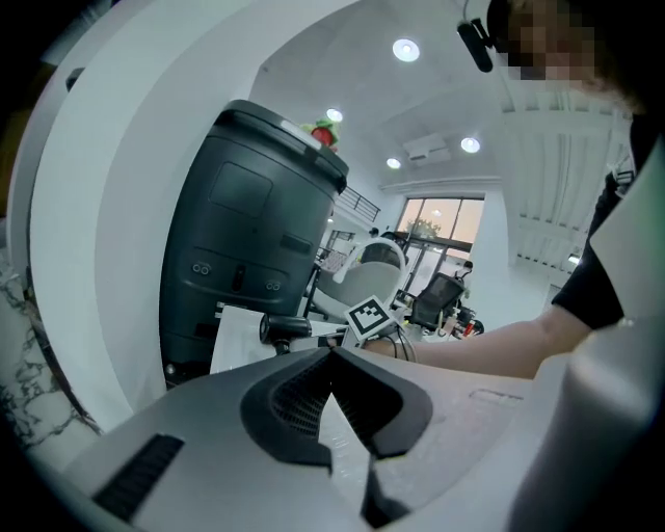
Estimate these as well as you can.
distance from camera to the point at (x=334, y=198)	59.4 cm
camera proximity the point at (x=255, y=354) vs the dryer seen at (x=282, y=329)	The point at (x=255, y=354)
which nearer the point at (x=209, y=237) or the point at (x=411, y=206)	The point at (x=209, y=237)
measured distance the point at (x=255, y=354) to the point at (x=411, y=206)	708.7 cm
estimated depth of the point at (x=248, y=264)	46.0 cm
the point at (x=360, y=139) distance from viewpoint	444.7 cm
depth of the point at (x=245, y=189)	39.0 cm
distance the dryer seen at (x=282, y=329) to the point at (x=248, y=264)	24.4 cm
